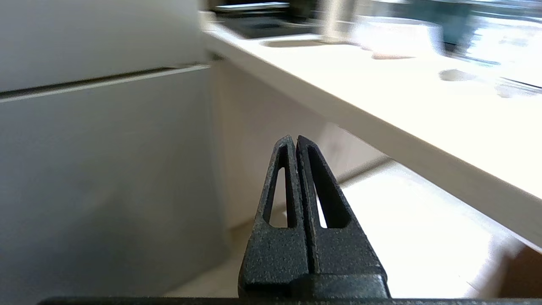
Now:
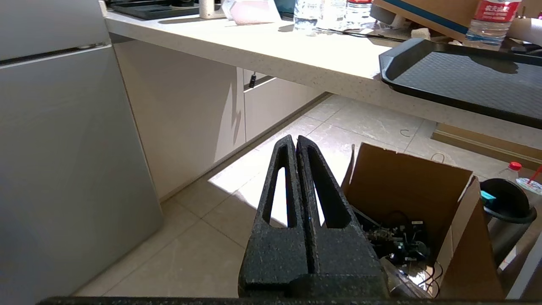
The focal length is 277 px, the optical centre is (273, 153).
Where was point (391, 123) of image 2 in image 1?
hidden
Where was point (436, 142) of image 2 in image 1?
hidden
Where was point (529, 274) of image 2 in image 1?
out of view
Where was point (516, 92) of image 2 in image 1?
out of view
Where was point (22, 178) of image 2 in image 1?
out of view
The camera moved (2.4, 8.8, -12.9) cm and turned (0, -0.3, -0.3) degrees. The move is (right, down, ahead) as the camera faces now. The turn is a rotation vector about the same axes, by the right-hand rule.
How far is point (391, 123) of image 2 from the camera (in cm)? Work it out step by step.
Match in image 1: hidden, so can't triangulate
Depth ≈ 204.5 cm
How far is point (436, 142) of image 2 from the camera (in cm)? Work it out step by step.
Match in image 1: hidden, so can't triangulate
Depth ≈ 184.4 cm
